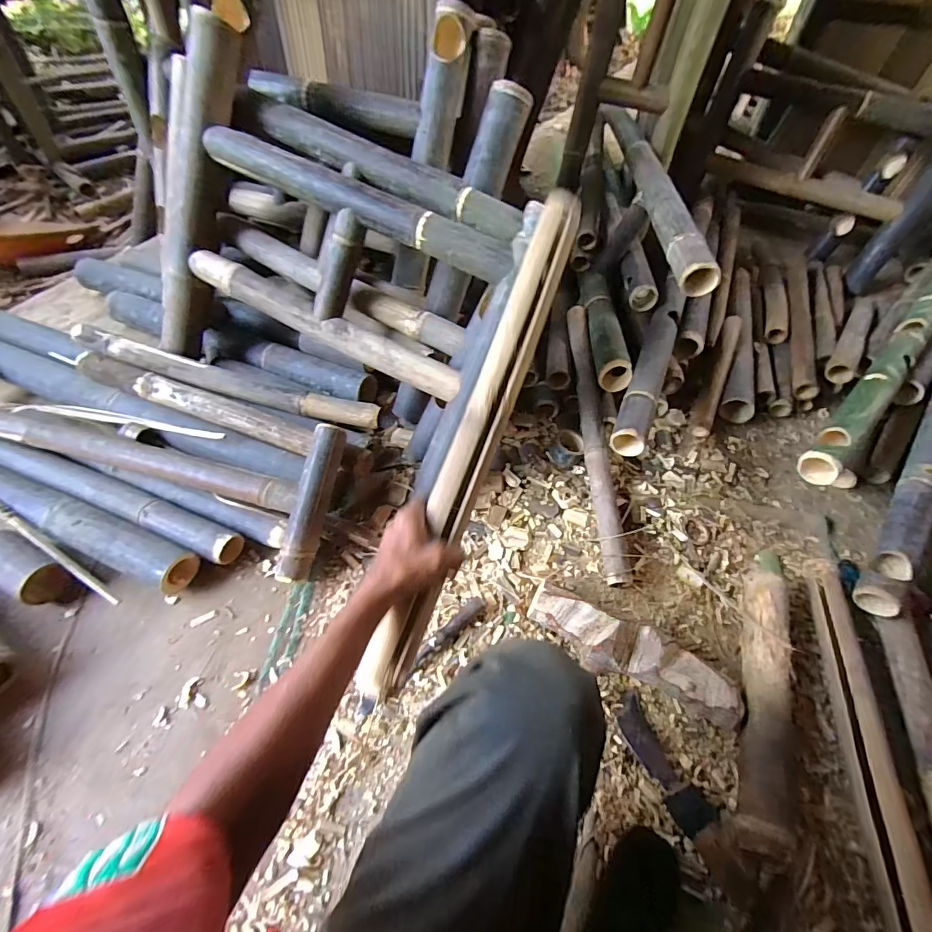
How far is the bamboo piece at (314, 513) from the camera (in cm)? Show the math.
Opposite edges: (334, 426), (289, 583)
Actual size ≈ 28.0 cm
Size in the image = √((334 − 289)² + (583 − 426)²) = 163 px
Focal length ≈ 450 px
Depth = focal length × actual size ÷ size in the image = 450 × 28.0 ÷ 163 = 77.3 cm
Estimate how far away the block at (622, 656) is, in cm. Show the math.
Opposite edges: (528, 608), (744, 703)
Actual size ≈ 37.6 cm
Size in the image = √((744 − 528)² + (703 − 608)²) = 236 px
Depth = focal length × actual size ÷ size in the image = 450 × 37.6 ÷ 236 = 71.7 cm
